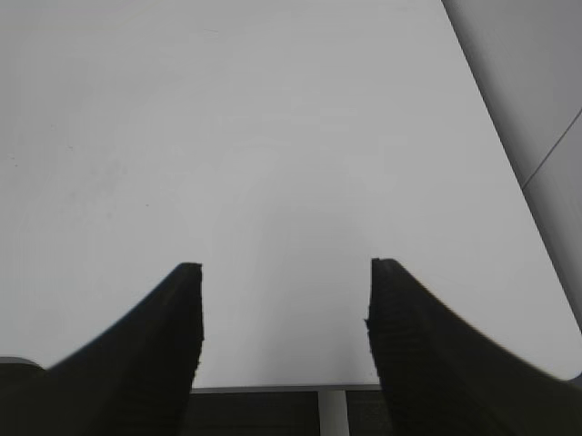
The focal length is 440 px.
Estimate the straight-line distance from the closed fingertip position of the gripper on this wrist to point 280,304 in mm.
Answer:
264

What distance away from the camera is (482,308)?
389 mm

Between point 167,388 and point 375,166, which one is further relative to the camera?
point 375,166

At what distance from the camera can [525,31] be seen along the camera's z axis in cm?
52.7

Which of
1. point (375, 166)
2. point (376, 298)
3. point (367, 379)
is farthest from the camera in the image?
point (375, 166)

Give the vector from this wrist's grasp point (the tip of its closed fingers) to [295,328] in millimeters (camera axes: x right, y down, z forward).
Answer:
(3, 79, 245)

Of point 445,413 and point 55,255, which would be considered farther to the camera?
point 55,255

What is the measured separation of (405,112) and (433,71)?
9.4 cm

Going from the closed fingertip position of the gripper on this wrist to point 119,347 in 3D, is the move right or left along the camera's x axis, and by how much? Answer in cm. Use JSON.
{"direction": "left", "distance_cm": 2.9}

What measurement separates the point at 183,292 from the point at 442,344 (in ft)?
0.18

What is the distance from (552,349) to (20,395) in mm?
409

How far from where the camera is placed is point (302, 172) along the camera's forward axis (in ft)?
1.52

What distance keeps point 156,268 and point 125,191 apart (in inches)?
3.62

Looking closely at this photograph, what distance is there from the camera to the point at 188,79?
21.07 inches

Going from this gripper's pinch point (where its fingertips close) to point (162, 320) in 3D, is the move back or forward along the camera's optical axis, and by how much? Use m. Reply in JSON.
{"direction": "back", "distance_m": 0.033}

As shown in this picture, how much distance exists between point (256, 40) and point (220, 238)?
308mm

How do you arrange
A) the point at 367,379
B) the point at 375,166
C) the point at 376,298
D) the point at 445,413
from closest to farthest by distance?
the point at 445,413
the point at 376,298
the point at 367,379
the point at 375,166

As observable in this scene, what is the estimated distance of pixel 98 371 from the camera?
72 mm

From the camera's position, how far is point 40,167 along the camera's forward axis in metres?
0.44

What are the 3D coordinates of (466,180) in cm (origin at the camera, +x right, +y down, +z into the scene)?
(18.3, -2.2, 47.5)

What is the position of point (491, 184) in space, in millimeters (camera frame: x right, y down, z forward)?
(209, -18, 473)

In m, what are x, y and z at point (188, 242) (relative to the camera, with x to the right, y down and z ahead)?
(-0.095, 0.037, 0.405)

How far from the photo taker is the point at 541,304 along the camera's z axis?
1.297 feet

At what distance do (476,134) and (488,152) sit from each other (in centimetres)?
2.7

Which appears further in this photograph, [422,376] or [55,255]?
[55,255]

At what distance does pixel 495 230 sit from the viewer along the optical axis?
439 mm

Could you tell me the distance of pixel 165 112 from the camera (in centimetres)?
50.0
